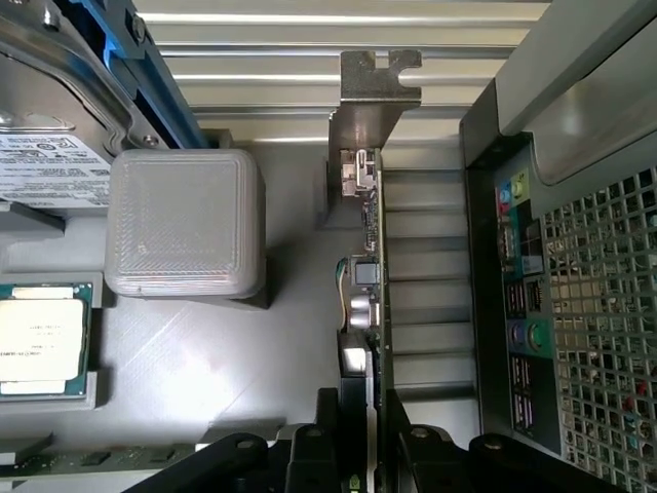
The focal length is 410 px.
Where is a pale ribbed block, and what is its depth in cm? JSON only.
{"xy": [185, 221], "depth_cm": 7.3}
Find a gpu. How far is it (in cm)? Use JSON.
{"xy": [369, 277], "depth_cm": 13.6}
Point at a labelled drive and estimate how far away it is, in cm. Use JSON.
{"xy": [51, 155], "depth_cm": 13.0}
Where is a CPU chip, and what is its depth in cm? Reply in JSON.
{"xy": [41, 339], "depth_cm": 18.7}
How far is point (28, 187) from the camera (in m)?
0.16
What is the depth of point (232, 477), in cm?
9.2
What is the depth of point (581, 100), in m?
0.15
